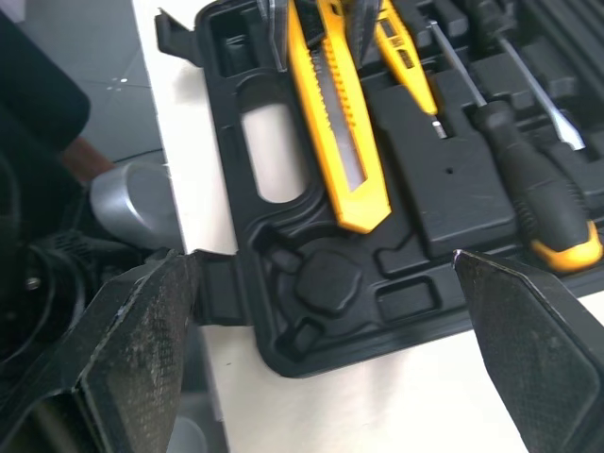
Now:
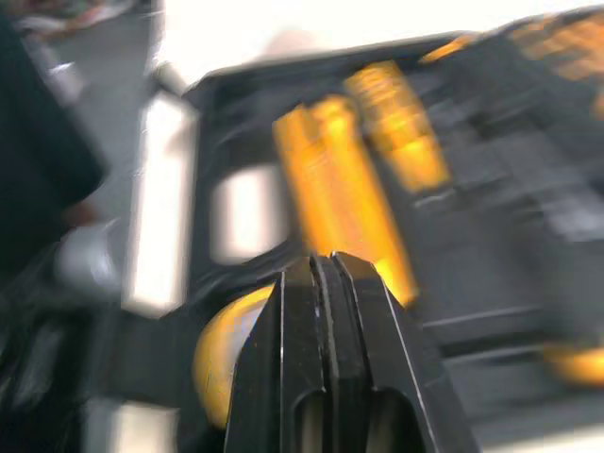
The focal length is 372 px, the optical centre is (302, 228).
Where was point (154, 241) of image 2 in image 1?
[194, 196]
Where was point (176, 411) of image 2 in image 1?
[251, 327]
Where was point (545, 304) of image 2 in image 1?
[519, 217]
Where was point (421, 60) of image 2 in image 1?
out of view
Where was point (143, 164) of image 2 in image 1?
[162, 123]
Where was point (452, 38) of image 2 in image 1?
out of view
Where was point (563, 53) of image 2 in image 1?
out of view
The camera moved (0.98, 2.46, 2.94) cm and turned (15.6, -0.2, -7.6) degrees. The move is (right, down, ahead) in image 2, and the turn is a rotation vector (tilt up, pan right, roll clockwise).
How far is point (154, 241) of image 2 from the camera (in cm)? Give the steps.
Match in image 1: (194, 196)
Lens distortion: small
With the camera's turn undone = (194, 196) rotated by (-15.6, 0.2, 7.6) degrees = (193, 284)
Parallax in y = 284 - 241 = 43 px
Pixels from centre = 284 - 228 = 56 px
Depth = (focal length × move down - pixels from centre × move ahead) / parallax = (372 × 2.46 - 56 × 2.94) / 43 = (915.12 - 164.64) / 43 = 750.48 / 43 = 17.5 cm
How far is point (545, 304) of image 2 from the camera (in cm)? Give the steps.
Match in image 1: (519, 217)
Lens distortion: small
With the camera's turn undone = (519, 217) rotated by (-15.6, 0.2, 7.6) degrees = (522, 351)
Parallax in y = 351 - 304 = 47 px
Pixels from centre = 351 - 228 = 123 px
Depth = (focal length × move down - pixels from centre × move ahead) / parallax = (372 × 2.46 - 123 × 2.94) / 47 = (915.12 - 361.62) / 47 = 553.5 / 47 = 11.8 cm
